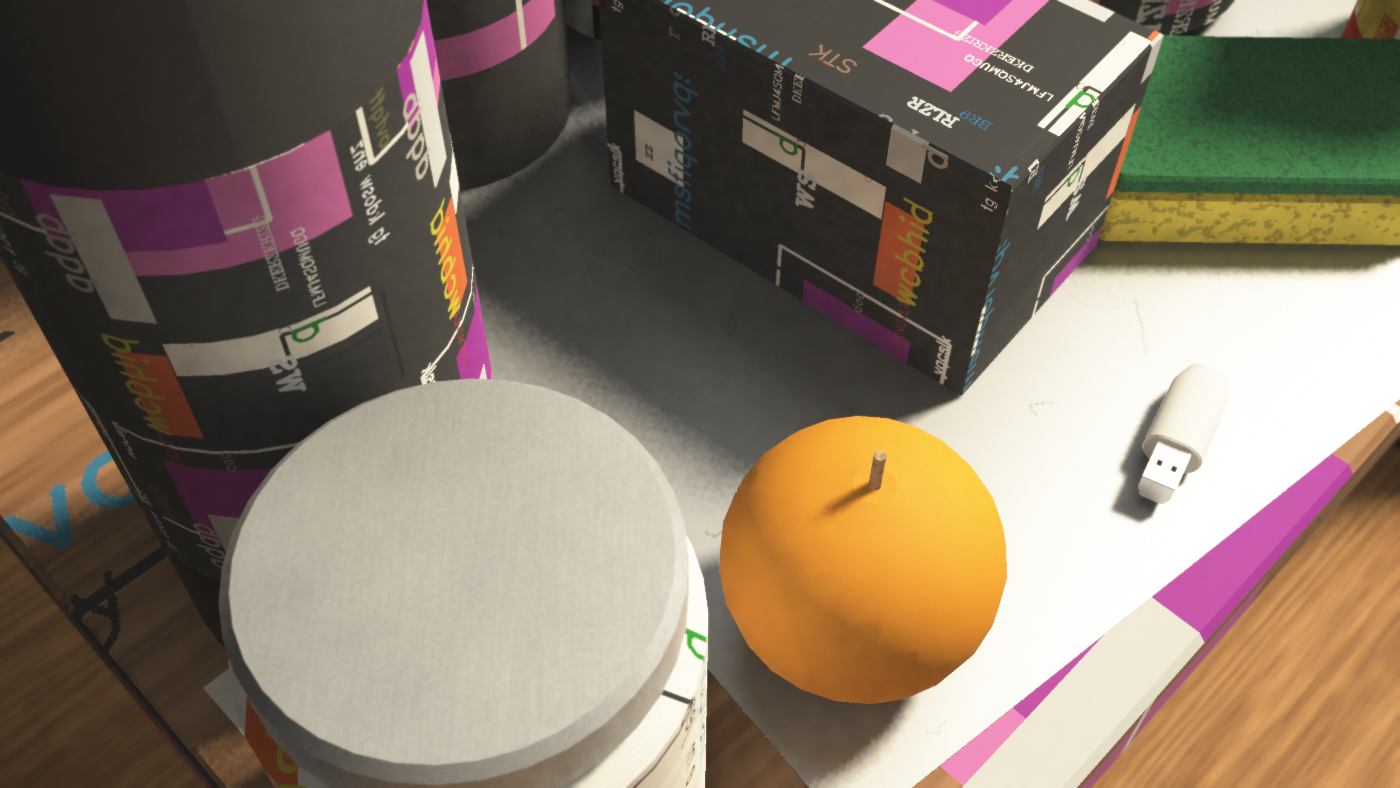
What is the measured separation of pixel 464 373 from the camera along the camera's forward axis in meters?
0.27

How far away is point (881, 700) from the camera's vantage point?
29.2 centimetres

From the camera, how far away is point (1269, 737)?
1.26 meters

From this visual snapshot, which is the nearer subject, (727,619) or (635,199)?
(727,619)

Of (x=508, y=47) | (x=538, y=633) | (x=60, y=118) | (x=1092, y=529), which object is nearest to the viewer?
(x=60, y=118)

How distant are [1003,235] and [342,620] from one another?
174mm

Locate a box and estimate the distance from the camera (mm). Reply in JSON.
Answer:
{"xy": [882, 151], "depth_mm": 324}

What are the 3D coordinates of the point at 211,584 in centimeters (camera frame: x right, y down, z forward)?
(-9.8, 3.8, 28.9)

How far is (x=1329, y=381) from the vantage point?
36.7cm

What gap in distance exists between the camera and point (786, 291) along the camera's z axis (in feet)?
1.26

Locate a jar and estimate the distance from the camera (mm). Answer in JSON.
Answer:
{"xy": [468, 601], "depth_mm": 212}

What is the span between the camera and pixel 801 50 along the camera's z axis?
33.2 cm

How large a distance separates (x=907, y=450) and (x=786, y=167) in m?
0.09

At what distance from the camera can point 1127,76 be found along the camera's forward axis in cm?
33.1

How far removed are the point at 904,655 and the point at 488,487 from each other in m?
0.10

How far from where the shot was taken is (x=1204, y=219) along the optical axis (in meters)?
0.39

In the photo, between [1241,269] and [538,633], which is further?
[1241,269]

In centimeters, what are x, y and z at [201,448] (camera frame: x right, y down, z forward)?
(-8.4, 0.9, 24.4)

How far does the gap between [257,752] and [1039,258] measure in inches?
8.65
